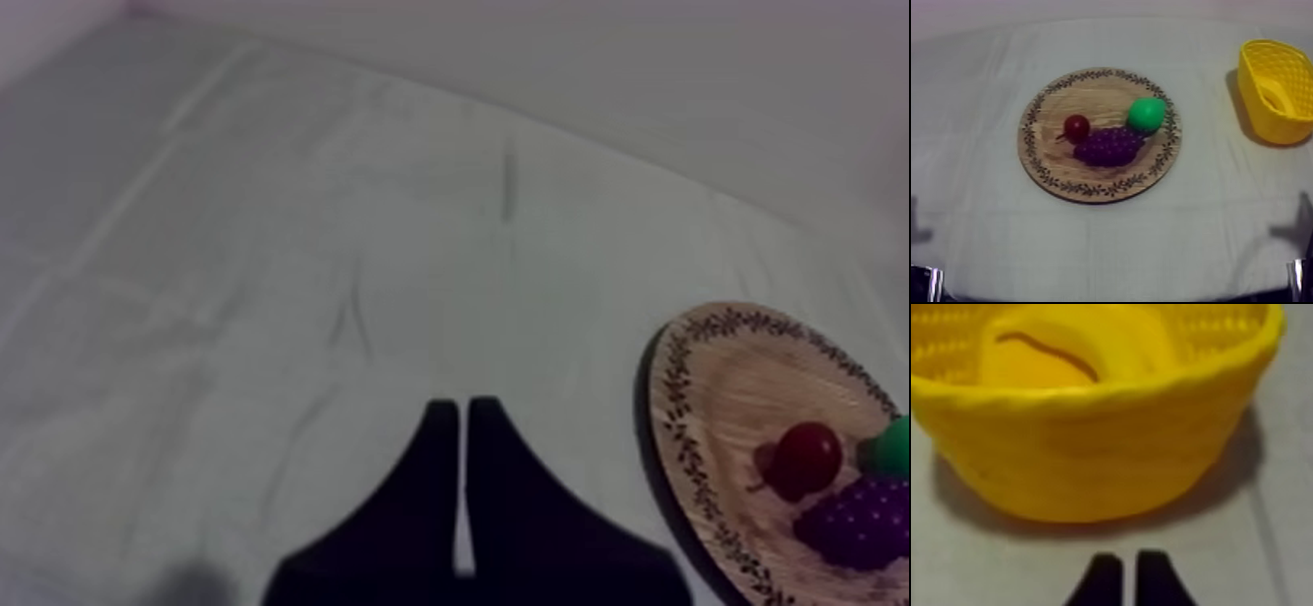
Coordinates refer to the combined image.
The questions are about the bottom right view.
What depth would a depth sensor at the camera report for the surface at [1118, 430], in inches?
~9.7 in
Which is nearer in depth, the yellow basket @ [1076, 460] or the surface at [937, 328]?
the yellow basket @ [1076, 460]
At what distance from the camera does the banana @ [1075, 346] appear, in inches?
~15.7 in
